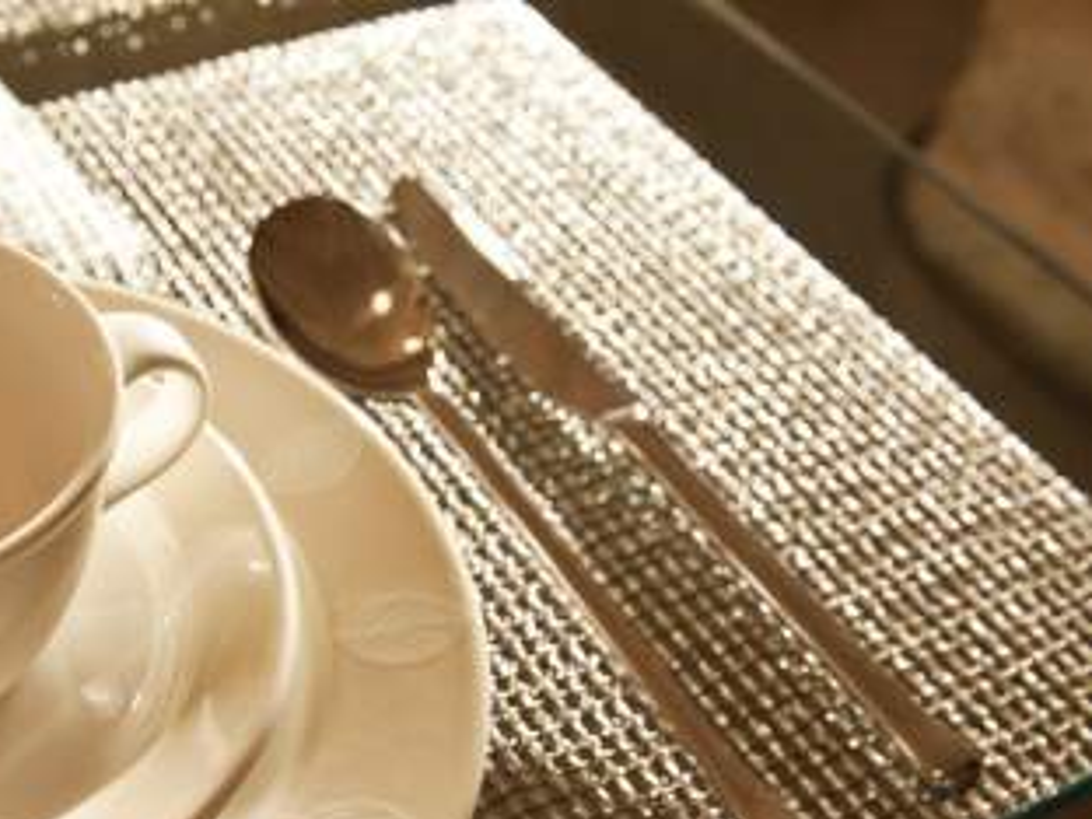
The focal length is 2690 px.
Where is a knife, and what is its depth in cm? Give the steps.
Pixel: (652, 446)
Edges: (393, 187), (967, 782)
Apparent span = √((967 - 393)² + (782 - 187)²) = 827 px
Physical span ≈ 15.9 cm
Depth = focal length · physical span / apparent span = 2690 · 15.9 / 827 = 51.7 cm
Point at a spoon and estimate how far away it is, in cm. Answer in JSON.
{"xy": [390, 358], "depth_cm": 51.2}
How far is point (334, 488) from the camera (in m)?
0.45
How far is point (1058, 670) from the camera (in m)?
0.48
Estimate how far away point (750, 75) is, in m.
0.62
